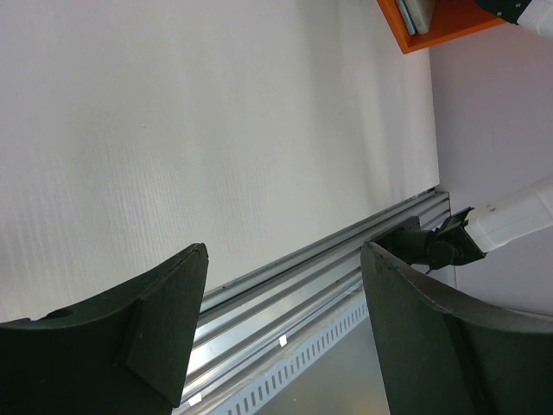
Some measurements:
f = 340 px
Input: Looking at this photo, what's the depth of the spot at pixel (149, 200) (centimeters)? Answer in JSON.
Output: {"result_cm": 29.5}
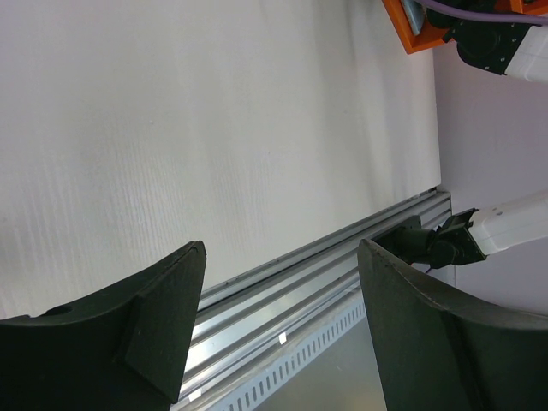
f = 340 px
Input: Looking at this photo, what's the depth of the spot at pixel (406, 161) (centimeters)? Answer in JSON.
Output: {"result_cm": 66.4}
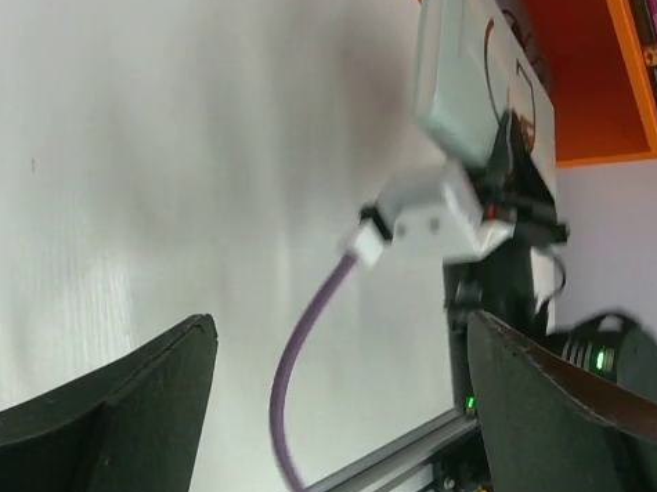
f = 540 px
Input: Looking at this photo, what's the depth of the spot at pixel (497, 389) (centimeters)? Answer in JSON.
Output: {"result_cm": 11.9}
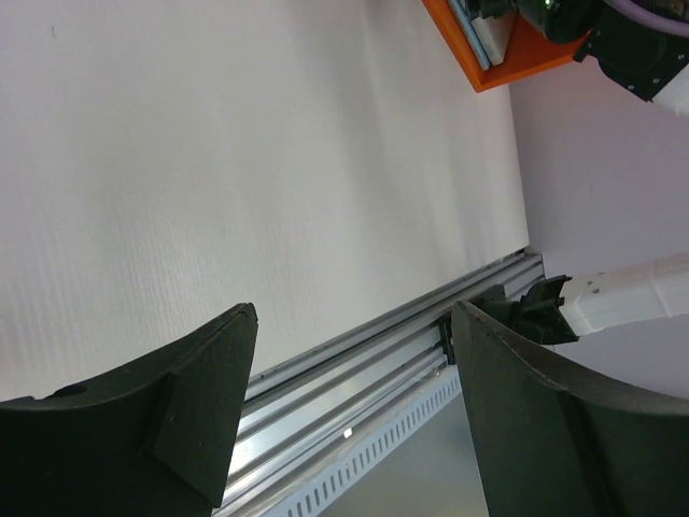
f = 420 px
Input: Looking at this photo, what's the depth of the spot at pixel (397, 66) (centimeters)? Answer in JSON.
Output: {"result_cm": 53.9}
